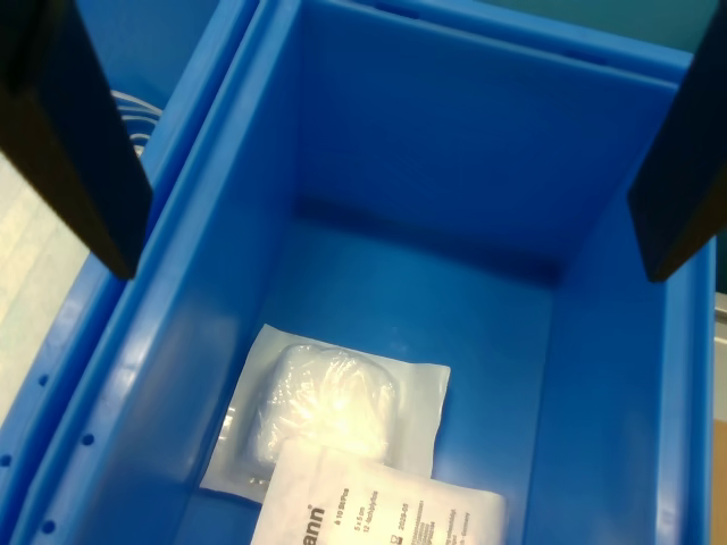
Operator: Tell me how far into the scene the point at 582,152 sits, measured from the camera.
Robot: 264 millimetres
Operator: At which pixel can you see a blue bin, and how far away, in millimetres? Write absent for anything that's not in the picture.
Robot: 456,204, 307 millimetres
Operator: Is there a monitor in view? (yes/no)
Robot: No
Operator: Check whether the camera can see a puffy-centred white packet. (yes/no)
Robot: Yes
Operator: For this image, determine the depth of the point at 17,470.
Robot: 157 millimetres
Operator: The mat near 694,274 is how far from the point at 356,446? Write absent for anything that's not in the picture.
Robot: absent
